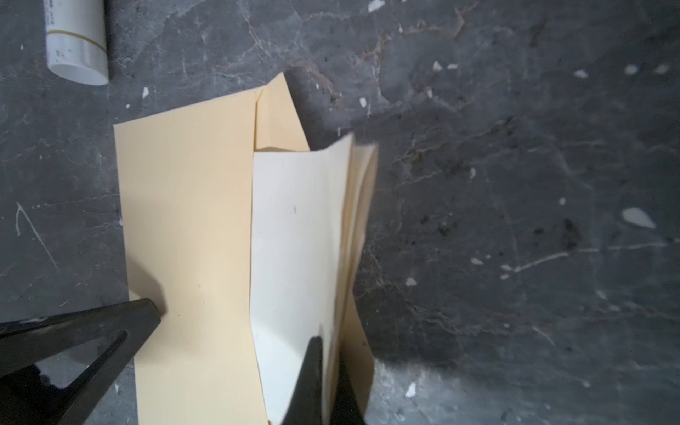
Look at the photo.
**I'd like the distance from the camera to the white glue stick at x=75, y=40. [mm]**
133 mm

**How far do you reckon the white glue stick at x=75, y=40 is from the spot at pixel x=571, y=355, in mm?**
273 mm

**Determine the distance from the spot at pixel x=600, y=253 to the spot at pixel x=485, y=198. [mm]**
40 mm

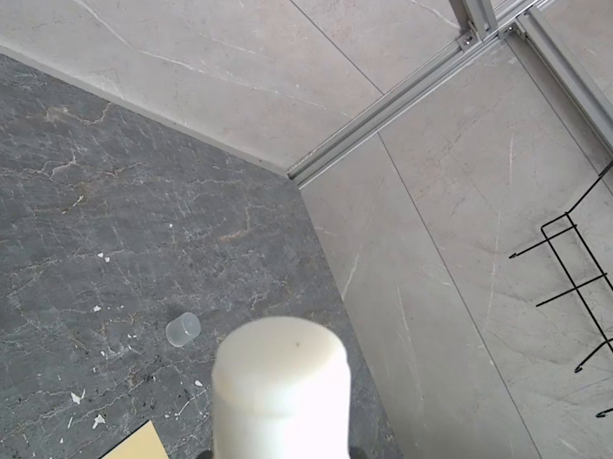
**I'd like the distance from the camera to the white glue stick at x=281, y=436. [mm]**
63 mm

**How far do you reckon the white glue stick at x=281, y=436 is from the spot at pixel x=131, y=184, in mm?**
466 mm

**Determine the distance from the spot at pixel x=414, y=362 to the spot at pixel x=390, y=383. [mm]**
57 mm

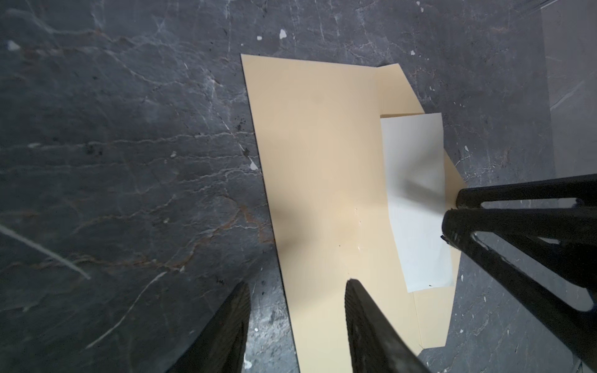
**I'd like the distance from the camera to the spot at pixel x=197, y=301. [mm]**
96 mm

**How far do you reckon the letter at x=417, y=200 is from the envelope at x=316, y=162, in mm?**
93 mm

**Determine the distance from the spot at pixel x=356, y=131 to the spot at pixel x=246, y=204. [mm]**
92 mm

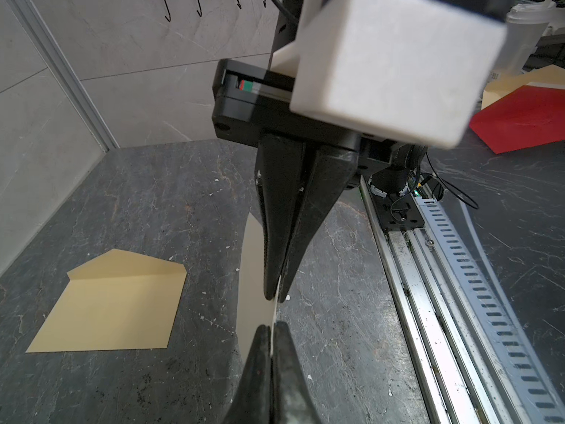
**I'd like the distance from the camera to the spot at pixel x=200, y=103. [mm]**
699 mm

**How far do you reckon the spot at pixel x=348, y=299 is from the spot at pixel x=175, y=70, in mm?**
669 mm

**Determine the distance from the spot at pixel x=517, y=397 to the spot at pixel x=200, y=103. [mm]**
805 mm

